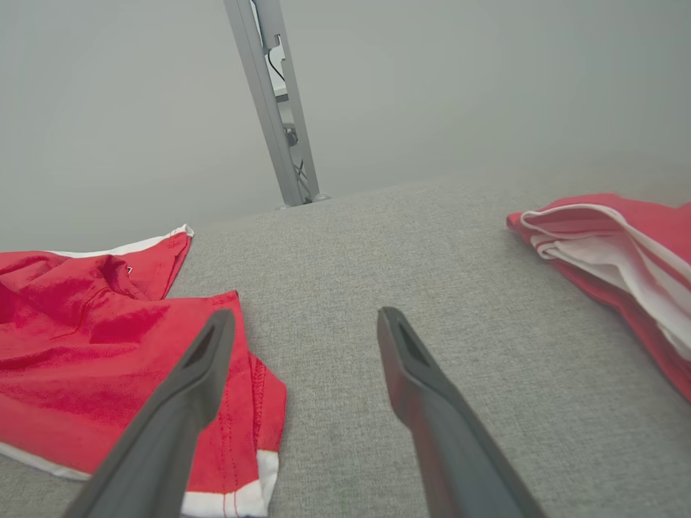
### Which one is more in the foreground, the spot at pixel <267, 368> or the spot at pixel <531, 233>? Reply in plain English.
Looking at the spot at pixel <267, 368> and the spot at pixel <531, 233>, the camera sits closer to the spot at pixel <267, 368>.

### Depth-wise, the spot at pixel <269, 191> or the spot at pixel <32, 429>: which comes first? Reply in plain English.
In the comparison between the spot at pixel <269, 191> and the spot at pixel <32, 429>, the closer to the camera is the spot at pixel <32, 429>.

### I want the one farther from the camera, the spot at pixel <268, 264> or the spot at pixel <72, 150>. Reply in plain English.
Comparing how far the spot at pixel <268, 264> and the spot at pixel <72, 150> are from the camera, the farther is the spot at pixel <72, 150>.

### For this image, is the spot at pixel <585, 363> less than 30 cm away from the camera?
yes

